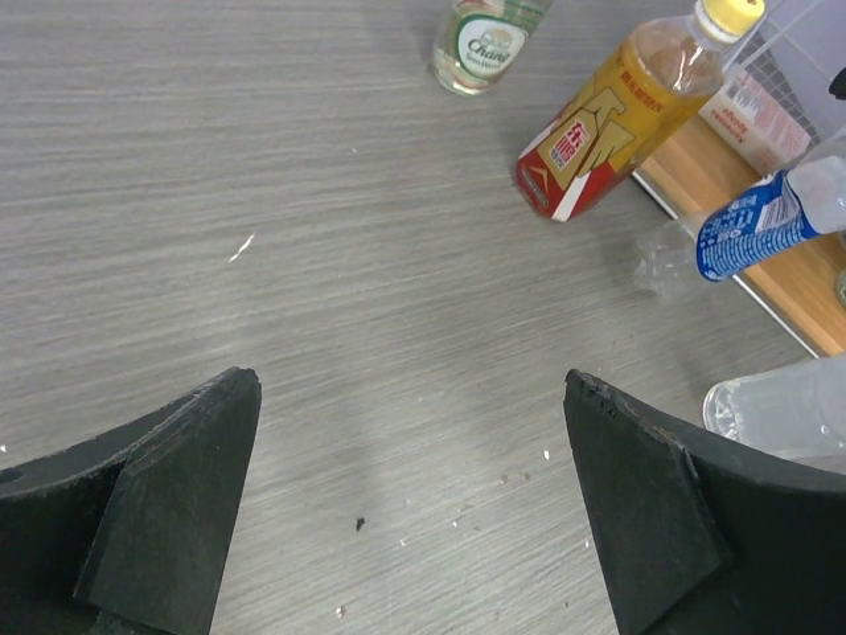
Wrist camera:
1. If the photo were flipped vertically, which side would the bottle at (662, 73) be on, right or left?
right
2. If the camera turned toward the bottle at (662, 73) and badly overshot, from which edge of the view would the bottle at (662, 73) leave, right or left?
left
